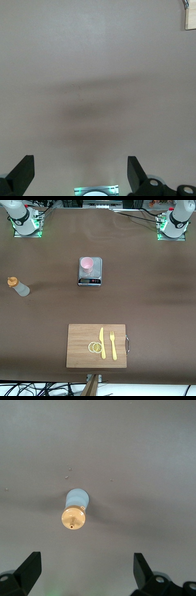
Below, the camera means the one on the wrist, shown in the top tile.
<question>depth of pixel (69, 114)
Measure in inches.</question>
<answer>22.8</answer>
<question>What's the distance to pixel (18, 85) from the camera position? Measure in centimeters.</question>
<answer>54.2</answer>
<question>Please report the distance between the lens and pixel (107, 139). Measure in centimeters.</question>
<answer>61.6</answer>
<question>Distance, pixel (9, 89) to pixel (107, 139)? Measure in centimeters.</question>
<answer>40.7</answer>
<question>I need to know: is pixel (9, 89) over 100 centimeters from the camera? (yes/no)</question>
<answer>no</answer>
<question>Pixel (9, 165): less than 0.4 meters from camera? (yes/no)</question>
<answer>no</answer>
